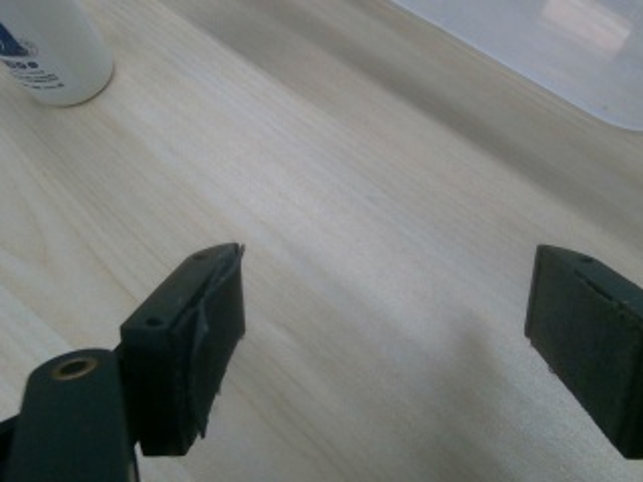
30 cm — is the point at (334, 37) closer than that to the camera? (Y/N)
Y
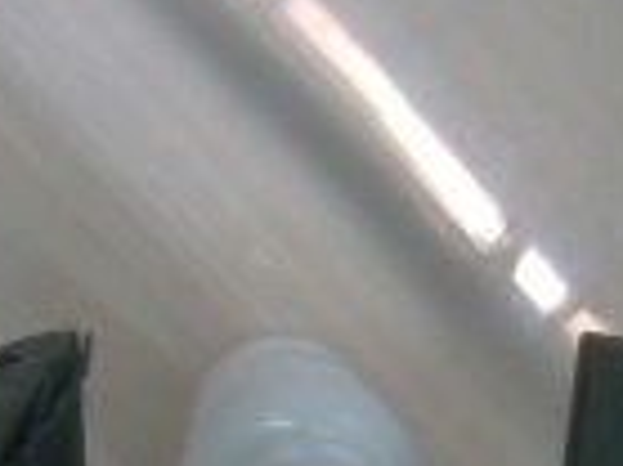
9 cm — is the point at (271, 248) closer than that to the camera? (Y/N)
N
